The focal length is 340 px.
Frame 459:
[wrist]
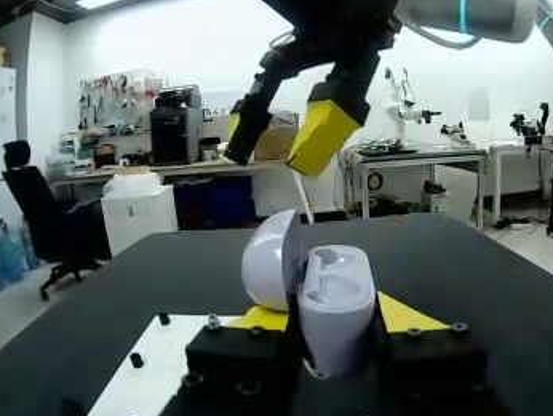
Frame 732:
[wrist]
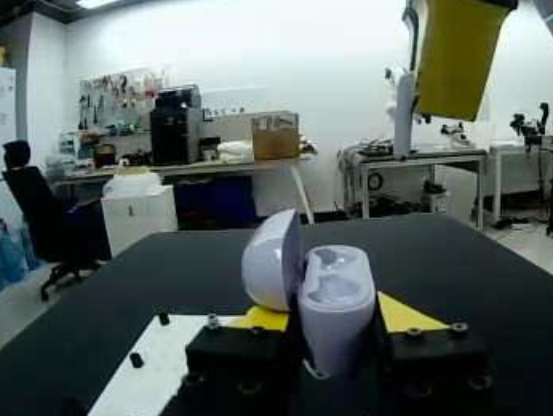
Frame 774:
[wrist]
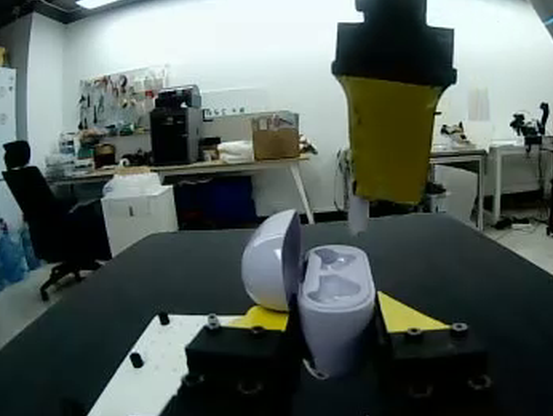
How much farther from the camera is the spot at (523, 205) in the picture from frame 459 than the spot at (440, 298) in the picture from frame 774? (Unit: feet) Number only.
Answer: 8.3
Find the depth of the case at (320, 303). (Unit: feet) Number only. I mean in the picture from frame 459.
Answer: 0.3
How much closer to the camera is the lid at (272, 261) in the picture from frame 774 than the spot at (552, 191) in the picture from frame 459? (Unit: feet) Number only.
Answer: 6.9
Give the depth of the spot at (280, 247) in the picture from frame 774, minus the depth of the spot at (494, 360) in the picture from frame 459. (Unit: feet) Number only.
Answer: -0.4
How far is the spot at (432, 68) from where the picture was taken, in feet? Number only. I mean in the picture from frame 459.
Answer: 9.0
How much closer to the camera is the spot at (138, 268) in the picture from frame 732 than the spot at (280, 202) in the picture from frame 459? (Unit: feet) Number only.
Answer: 8.6
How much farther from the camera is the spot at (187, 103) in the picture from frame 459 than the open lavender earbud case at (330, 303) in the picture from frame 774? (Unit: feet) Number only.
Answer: 8.6
